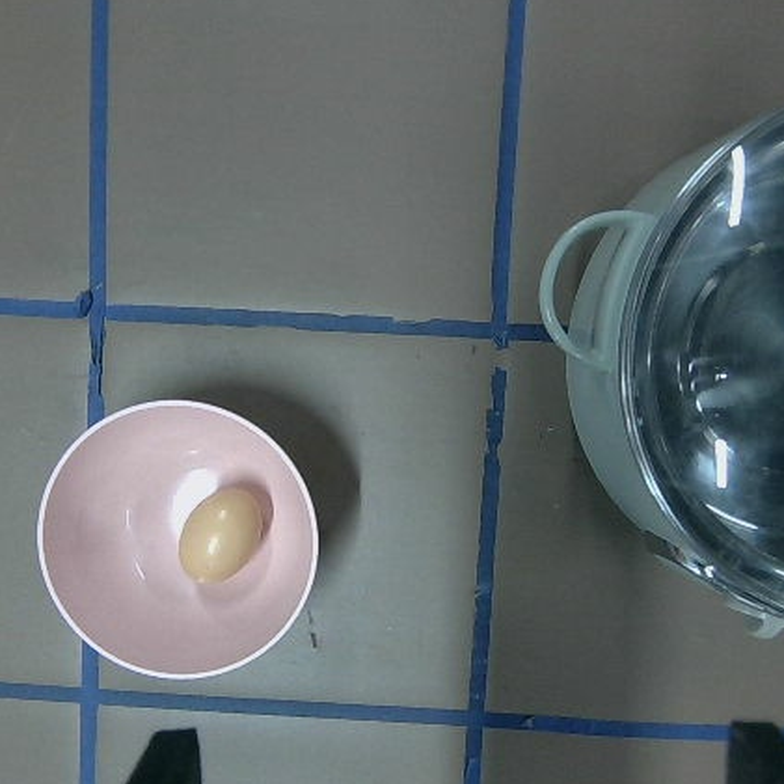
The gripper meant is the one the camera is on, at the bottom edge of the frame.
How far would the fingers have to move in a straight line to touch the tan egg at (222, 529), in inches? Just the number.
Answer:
13.6
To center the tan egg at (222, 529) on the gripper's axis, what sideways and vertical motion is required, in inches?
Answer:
4.3 left; 1.2 down
